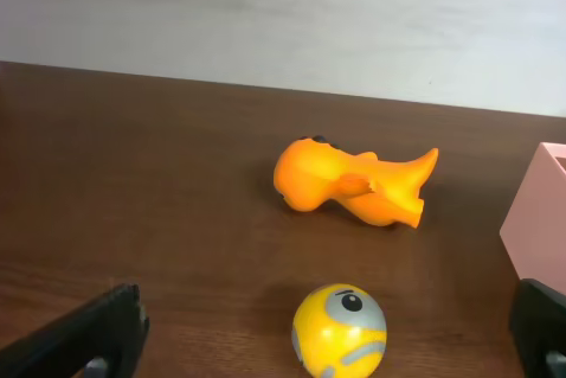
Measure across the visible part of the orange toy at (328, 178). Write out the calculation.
Real span ≈ 12.7 cm
Edge pixels: (275, 173), (419, 188)
Span in the image = √((419 − 275)² + (188 − 173)²) = 145 px
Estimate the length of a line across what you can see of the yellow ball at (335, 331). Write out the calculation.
Real span ≈ 5.5 cm
Edge pixels: (293, 331), (385, 331)
Span in the image = 385 − 293 = 92 px
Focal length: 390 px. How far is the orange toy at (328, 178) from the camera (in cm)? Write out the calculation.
Distance from the camera = focal length × real span ÷ span in the image = 390 × 12.7 ÷ 145 = 34.2 cm
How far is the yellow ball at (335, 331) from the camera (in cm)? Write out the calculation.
Distance from the camera = focal length × real span ÷ span in the image = 390 × 5.5 ÷ 92 = 23.3 cm
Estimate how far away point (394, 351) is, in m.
0.26
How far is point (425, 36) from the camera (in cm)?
56.8
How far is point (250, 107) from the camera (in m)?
0.55
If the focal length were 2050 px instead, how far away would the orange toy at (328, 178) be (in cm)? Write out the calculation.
Distance from the camera = focal length × real span ÷ span in the image = 2050 × 12.7 ÷ 145 = 179.6 cm
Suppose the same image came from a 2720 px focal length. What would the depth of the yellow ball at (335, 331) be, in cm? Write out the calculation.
Distance from the camera = focal length × real span ÷ span in the image = 2720 × 5.5 ÷ 92 = 162.6 cm
